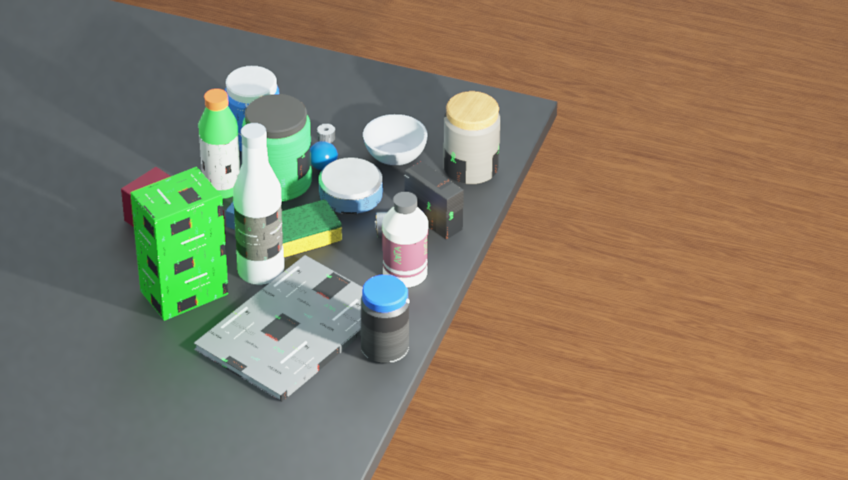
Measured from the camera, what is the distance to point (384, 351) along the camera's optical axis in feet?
9.429

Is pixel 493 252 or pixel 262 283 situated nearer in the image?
pixel 262 283

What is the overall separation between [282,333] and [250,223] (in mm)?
146

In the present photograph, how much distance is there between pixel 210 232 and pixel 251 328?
132 mm

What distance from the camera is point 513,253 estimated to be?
3.981m

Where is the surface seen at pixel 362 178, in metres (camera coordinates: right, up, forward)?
(-0.083, 0.083, 3.108)

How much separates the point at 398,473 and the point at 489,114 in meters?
0.740

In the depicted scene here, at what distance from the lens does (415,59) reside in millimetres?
4392

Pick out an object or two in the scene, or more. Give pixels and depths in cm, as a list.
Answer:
- bottle [257,212]: 292.0 cm
- bowl [395,139]: 321.6 cm

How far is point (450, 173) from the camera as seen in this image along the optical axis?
315.2cm

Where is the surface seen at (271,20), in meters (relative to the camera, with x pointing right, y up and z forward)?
(-0.295, 0.425, 4.481)

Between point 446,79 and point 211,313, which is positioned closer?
point 211,313

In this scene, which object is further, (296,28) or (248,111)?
(296,28)

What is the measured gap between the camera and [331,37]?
4442mm

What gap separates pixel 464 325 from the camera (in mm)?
3846

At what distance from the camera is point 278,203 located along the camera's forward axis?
293.5cm

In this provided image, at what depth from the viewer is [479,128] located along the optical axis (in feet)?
10.135

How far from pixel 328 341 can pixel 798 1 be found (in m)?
1.941
